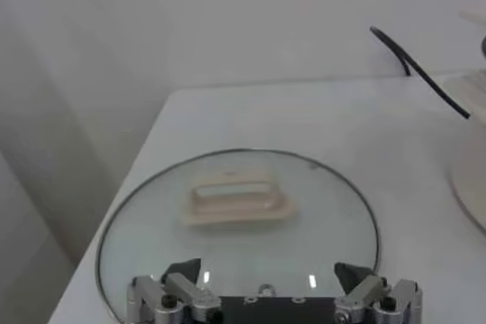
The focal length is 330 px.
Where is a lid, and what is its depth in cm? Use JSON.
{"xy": [293, 224], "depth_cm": 34.1}
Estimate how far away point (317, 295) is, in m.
0.28
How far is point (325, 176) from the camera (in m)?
0.40
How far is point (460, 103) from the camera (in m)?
0.28
